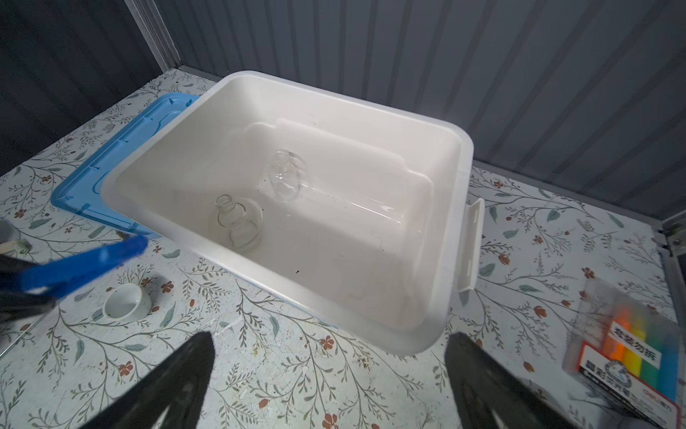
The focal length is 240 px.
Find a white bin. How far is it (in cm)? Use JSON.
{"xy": [353, 102], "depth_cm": 29.7}
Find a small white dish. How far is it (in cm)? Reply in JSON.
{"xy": [126, 300], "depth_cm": 32.5}
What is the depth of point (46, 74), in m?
0.514
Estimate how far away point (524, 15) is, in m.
0.327
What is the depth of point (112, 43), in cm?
59.4
